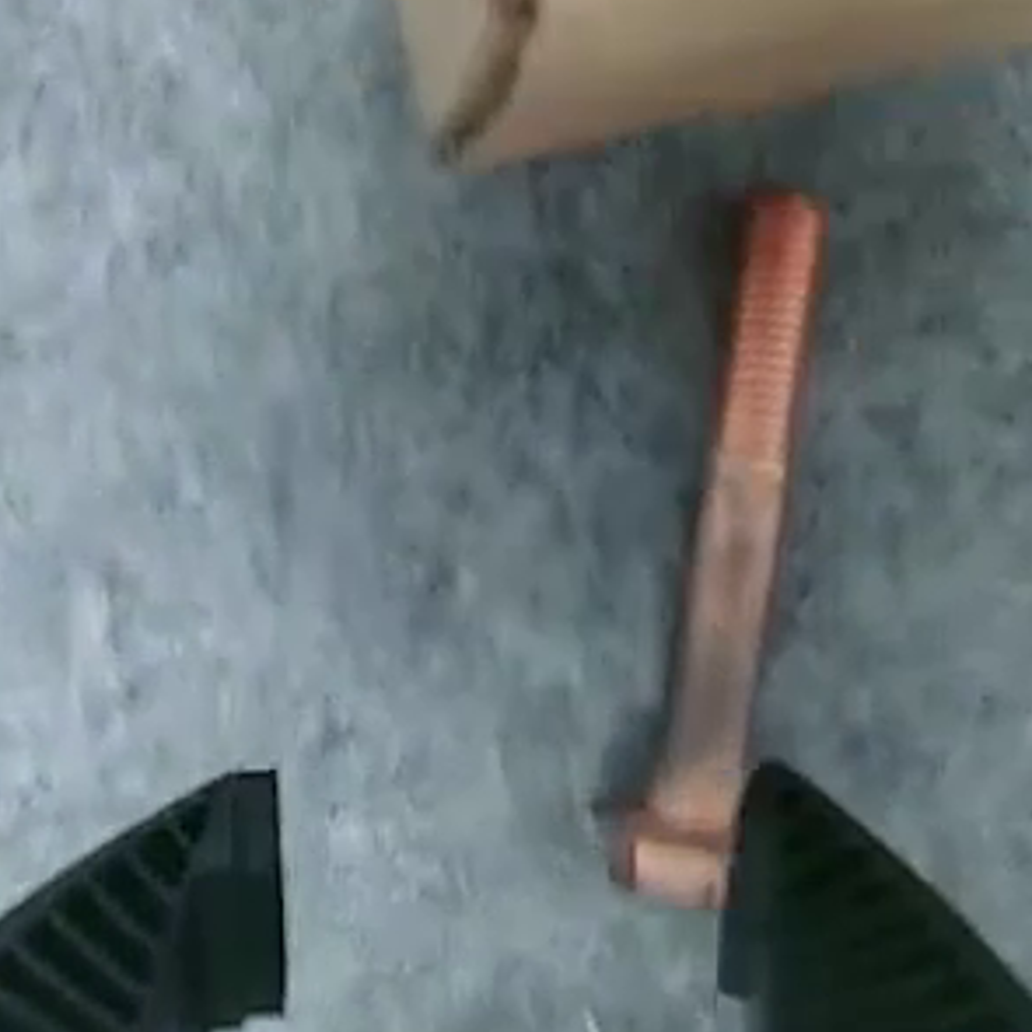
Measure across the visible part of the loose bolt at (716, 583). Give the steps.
Physical size ~ 7.5 cm
Edges: (664, 899), (782, 195)
Size in the image = sqrt((782 - 664)**2 + (899 - 195)**2) = 714 px
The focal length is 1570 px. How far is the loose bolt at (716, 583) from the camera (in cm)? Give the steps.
Distance from the camera = focal length * physical size / size in the image = 1570 * 7.5 / 714 = 16.5 cm
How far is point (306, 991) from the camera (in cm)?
18.1
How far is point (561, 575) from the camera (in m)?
0.17
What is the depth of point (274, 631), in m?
0.17
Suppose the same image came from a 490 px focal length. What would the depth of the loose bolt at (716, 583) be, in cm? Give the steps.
Distance from the camera = focal length * physical size / size in the image = 490 * 7.5 / 714 = 5.1 cm
